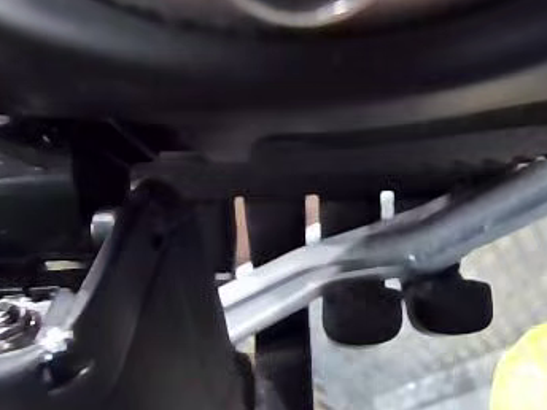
6 inches: is the spot at pixel 412,213 farther than that from the camera? (yes/no)
No
The spot at pixel 344,19 — depth?
1.9 inches
camera to the spot at pixel 223,23 distance pls
1.9 inches
Estimate how far from the lens the spot at pixel 341,329 is.
4.8 inches
